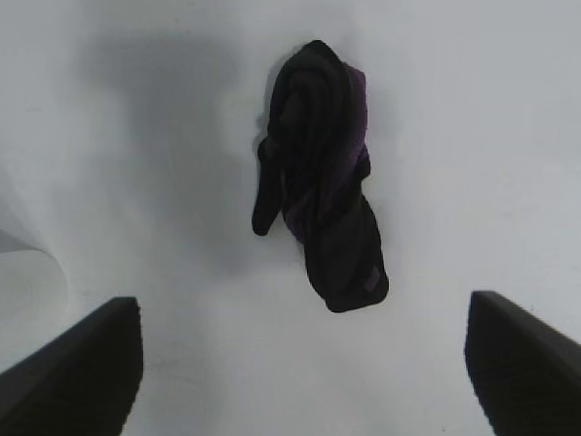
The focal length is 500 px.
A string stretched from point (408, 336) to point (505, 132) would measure 10.4 cm.
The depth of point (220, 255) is 26.3 cm.
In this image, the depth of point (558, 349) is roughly 9.1 cm.
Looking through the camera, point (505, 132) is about 22.4 cm away.
